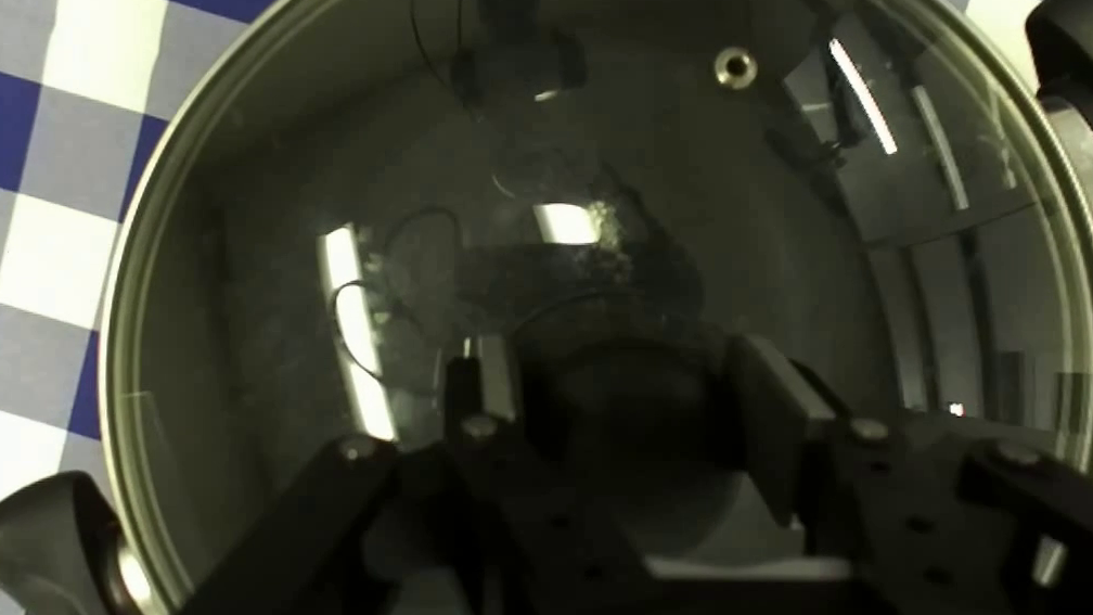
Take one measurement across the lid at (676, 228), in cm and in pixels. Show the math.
True size ≈ 23.1 cm
Endpoints: (116, 272), (1081, 197)
Size in the image = √((1081 - 116)² + (272 - 197)²) = 968 px
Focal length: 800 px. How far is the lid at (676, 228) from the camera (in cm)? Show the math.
Distance from the camera = focal length × true size / size in the image = 800 × 23.1 / 968 = 19.1 cm
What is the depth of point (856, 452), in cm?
12.1
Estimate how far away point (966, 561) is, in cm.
9.1
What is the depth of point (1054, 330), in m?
0.191
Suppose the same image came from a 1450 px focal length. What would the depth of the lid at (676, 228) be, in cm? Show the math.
Distance from the camera = focal length × true size / size in the image = 1450 × 23.1 / 968 = 34.6 cm
